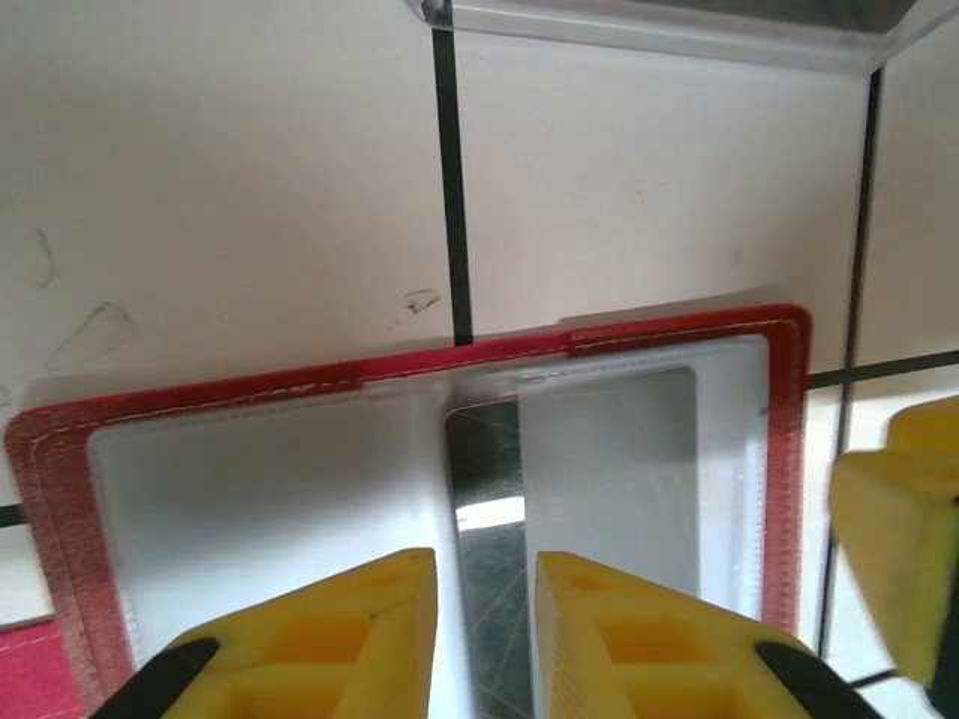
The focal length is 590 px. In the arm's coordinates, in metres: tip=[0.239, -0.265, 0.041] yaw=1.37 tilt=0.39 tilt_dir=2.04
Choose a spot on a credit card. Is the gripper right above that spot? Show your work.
Credit card: pixel (483, 465)
Spot straight below the gripper: (445, 509)
Gap right in the picture ≈ 0.008 m
Gap up in the picture ≈ 0.009 m
Picture right, in the arm's axes = (cos(yaw), sin(yaw)) = (cos(1.37), sin(1.37)) = (0.199, 0.980)
Picture up, in the arm's axes = (-sin(yaw), cos(yaw)) = (-0.980, 0.199)
Move = gap right · picture right + gap up · picture up = 0.008 · (0.199, 0.980) + 0.009 · (-0.980, 0.199) = (-0.007, 0.010) m
Target = tip + move = (0.239, -0.265) + (-0.007, 0.010) = (0.232, -0.255) m
Length of the move = √((-0.007)² + 0.010²) = 0.012 m
Lined up (within 0.02 m)? 0.012 < 0.02, so yes
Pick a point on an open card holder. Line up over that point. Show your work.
Open card holder: pixel (675, 324)
Spot straight below the gripper: (445, 509)
Gap right in the picture ≈ 0.054 m
Gap up in the picture ≈ 0.034 m
Picture right, in the arm's axes = (cos(yaw), sin(yaw)) = (cos(1.37), sin(1.37)) = (0.199, 0.980)
Picture up, in the arm's axes = (-sin(yaw), cos(yaw)) = (-0.980, 0.199)
Move = gap right · picture right + gap up · picture up = 0.054 · (0.199, 0.980) + 0.034 · (-0.980, 0.199) = (-0.023, 0.060) m
Target = tip + move = (0.239, -0.265) + (-0.023, 0.060) = (0.216, -0.205) m
Length of the move = √((-0.023)² + 0.060²) = 0.064 m
Already lined up (within 0.02 m)? 0.064 ≥ 0.02, so no
